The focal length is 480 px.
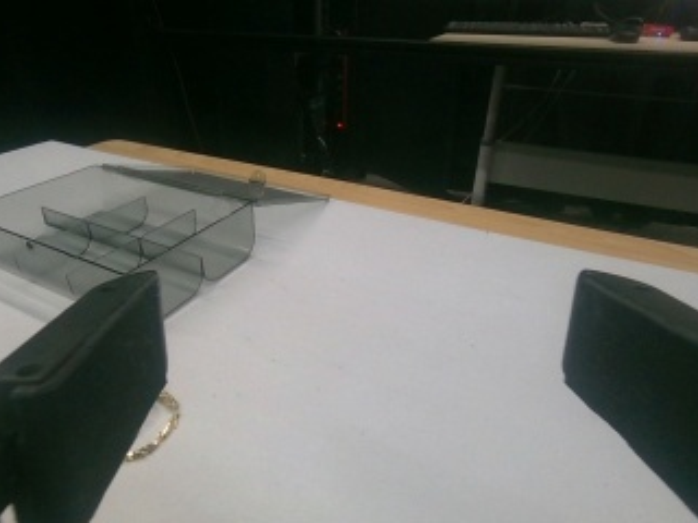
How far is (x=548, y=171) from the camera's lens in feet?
5.462

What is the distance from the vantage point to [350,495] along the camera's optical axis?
7.81 inches

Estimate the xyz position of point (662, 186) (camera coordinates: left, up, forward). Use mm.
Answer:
(-969, 235, 1547)

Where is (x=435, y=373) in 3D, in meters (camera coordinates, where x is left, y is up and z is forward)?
(-0.047, -0.062, 0.267)

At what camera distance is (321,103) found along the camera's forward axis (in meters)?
1.958

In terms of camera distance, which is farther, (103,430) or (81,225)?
(81,225)

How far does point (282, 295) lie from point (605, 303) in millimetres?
259

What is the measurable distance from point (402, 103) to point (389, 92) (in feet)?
0.236

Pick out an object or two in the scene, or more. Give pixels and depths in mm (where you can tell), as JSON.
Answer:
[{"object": "box", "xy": [105, 242], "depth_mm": 361}, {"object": "gold chain", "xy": [155, 426]}]

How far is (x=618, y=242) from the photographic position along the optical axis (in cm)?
43.9

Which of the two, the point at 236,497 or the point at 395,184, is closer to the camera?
the point at 236,497

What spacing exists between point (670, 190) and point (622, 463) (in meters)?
1.612

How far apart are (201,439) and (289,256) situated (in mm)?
184

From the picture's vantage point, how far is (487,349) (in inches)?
11.28

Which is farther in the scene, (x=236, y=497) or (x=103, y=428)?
(x=236, y=497)

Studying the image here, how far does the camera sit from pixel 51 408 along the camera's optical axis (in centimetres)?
5.4

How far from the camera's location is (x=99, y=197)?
429 millimetres

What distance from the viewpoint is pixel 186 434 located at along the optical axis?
8.67 inches
